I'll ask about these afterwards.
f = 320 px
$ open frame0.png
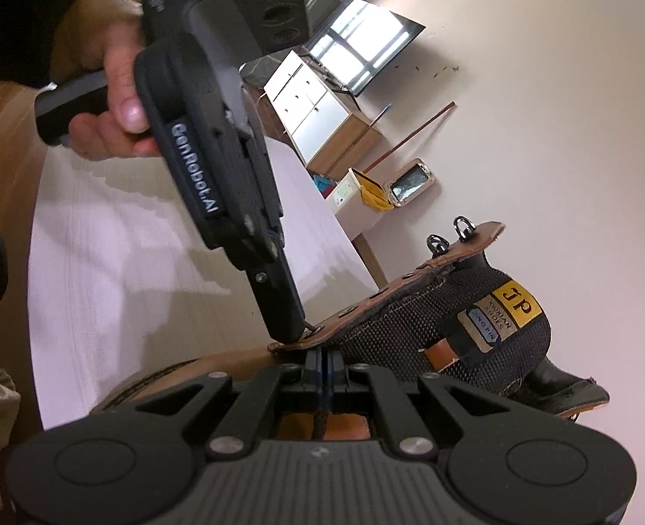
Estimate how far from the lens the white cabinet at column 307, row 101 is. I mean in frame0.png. roughly 214cm
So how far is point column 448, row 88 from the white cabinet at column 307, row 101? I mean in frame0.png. roughly 100cm
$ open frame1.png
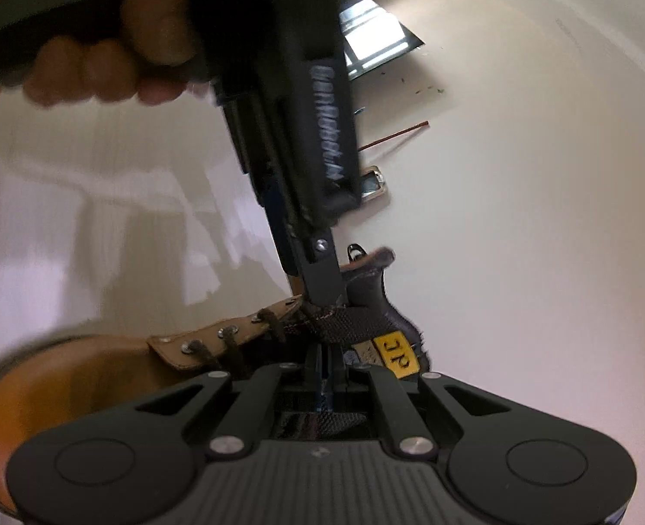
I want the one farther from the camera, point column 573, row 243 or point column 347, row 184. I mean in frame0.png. point column 347, row 184
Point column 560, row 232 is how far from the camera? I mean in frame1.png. roughly 120cm
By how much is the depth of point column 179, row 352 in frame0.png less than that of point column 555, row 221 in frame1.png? 101cm
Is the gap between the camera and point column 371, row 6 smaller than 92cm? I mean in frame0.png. no
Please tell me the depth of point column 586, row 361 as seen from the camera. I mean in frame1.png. roughly 98cm
